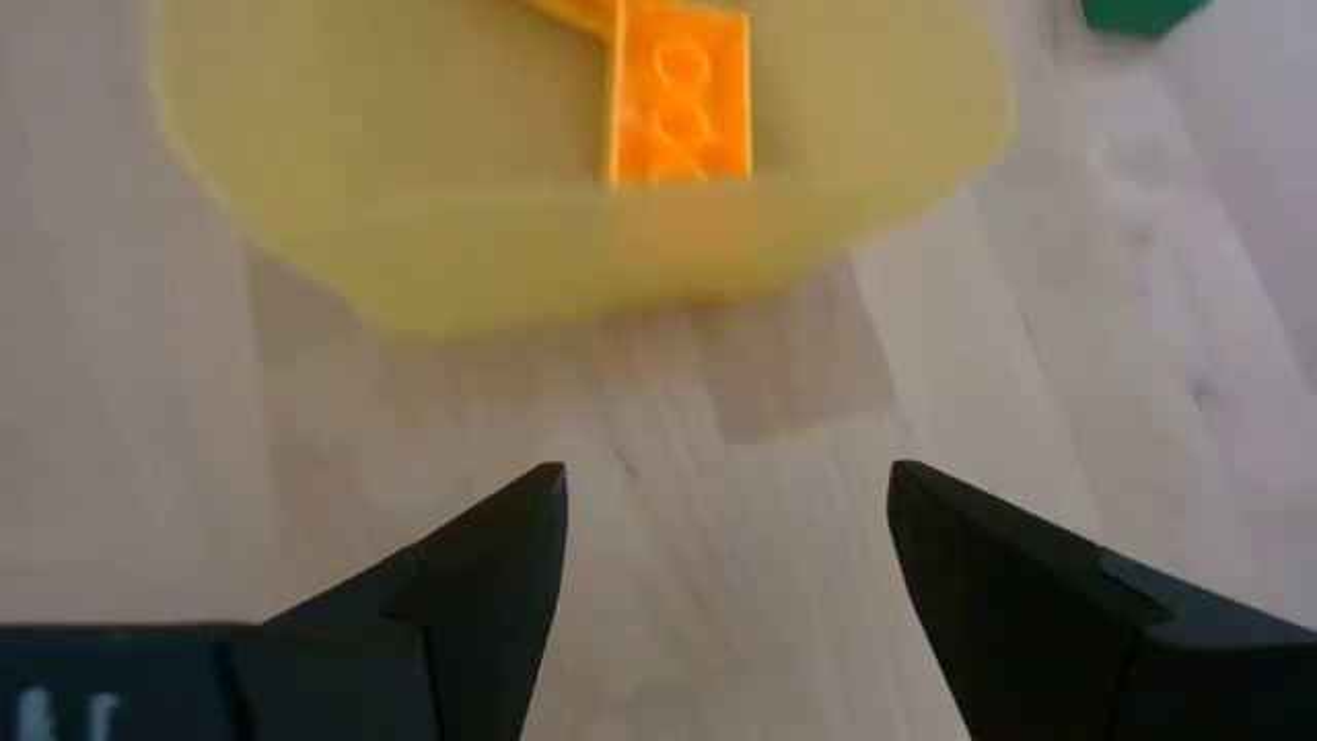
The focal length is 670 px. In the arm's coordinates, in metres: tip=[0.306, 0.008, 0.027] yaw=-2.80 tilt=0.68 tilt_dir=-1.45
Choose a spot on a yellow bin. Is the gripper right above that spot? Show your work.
Yellow bin: pixel (381, 122)
Spot straight below the gripper: (680, 509)
Gap right in the picture ≈ -0.070 m
Gap up in the picture ≈ 0.086 m
Picture right, in the arm's axes = (cos(yaw), sin(yaw)) = (cos(-2.80), sin(-2.80)) = (-0.942, -0.335)
Picture up, in the arm's axes = (-sin(yaw), cos(yaw)) = (0.335, -0.942)
Move = gap right × picture right + gap up × picture up = -0.070 × (-0.942, -0.335) + 0.086 × (0.335, -0.942) = (0.095, -0.058) m
Target = tip + move = (0.306, 0.008) + (0.095, -0.058) = (0.401, -0.050) m
Distance to move = √(0.095² + (-0.058)²) = 0.111 m
Lined up (within 0.02 m)? 0.111 ≥ 0.02, so no
